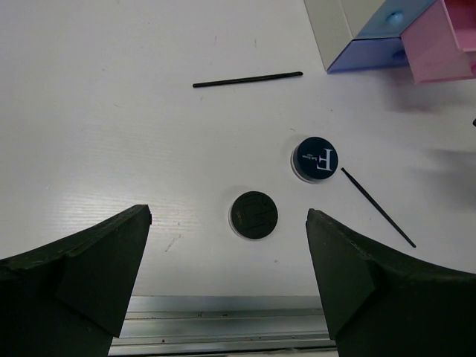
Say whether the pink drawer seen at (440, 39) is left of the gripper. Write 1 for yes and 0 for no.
0
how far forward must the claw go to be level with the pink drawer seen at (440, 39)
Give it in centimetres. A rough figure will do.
~29 cm
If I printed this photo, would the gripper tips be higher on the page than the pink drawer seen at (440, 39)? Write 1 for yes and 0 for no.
0
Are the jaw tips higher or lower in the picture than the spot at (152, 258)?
higher
